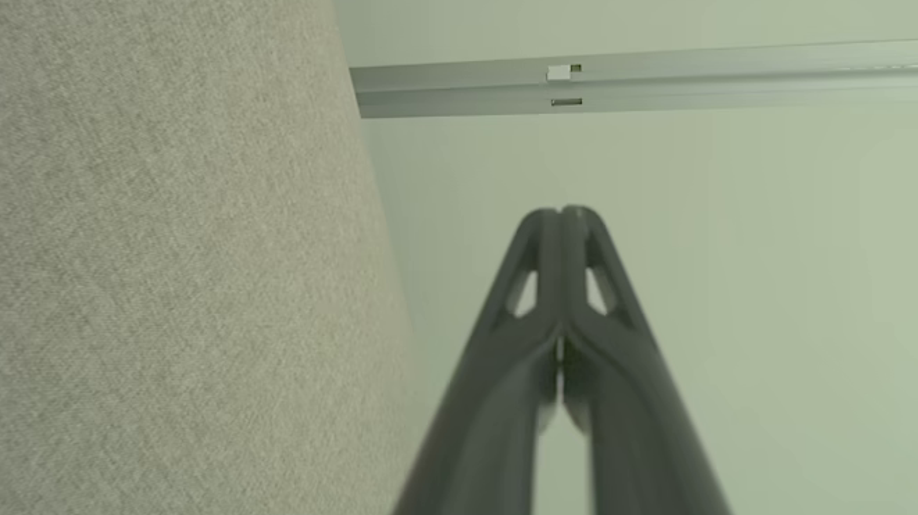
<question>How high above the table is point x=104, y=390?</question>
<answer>Its height is 0.0 centimetres.</answer>
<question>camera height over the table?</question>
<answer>It's 15.2 centimetres up.</answer>
